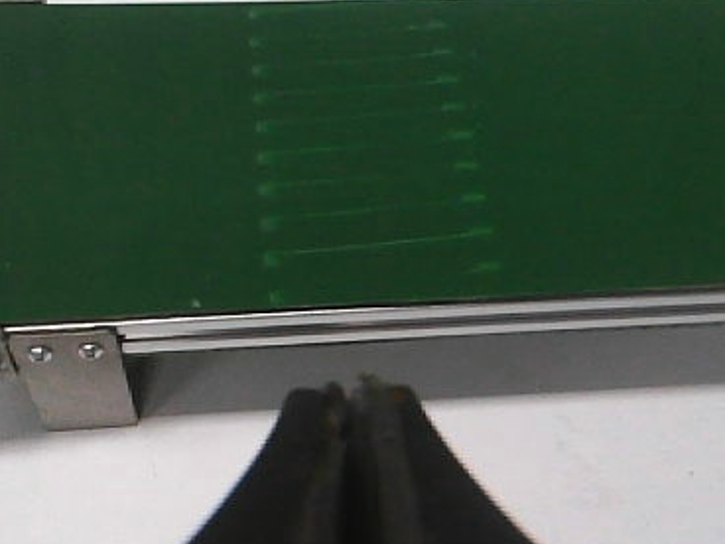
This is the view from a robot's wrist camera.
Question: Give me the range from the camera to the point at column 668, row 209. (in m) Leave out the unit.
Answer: 0.348

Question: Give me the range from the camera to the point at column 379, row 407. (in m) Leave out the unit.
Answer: 0.112

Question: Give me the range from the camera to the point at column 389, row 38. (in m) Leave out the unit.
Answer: 0.387

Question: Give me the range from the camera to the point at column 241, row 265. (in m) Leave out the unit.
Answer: 0.323

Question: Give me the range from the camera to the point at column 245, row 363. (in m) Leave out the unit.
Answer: 0.382

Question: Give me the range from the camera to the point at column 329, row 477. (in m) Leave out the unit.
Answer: 0.099

